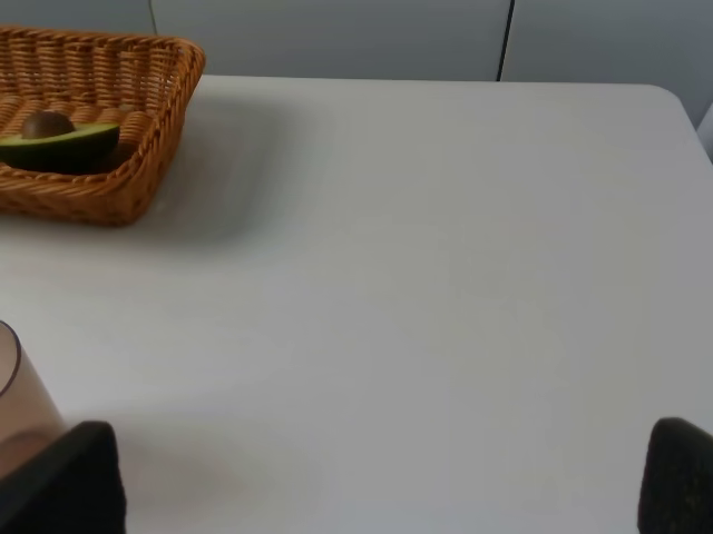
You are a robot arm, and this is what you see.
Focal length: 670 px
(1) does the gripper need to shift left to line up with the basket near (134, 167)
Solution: Yep.
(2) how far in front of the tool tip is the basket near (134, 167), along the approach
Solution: Looks like 364 millimeters.
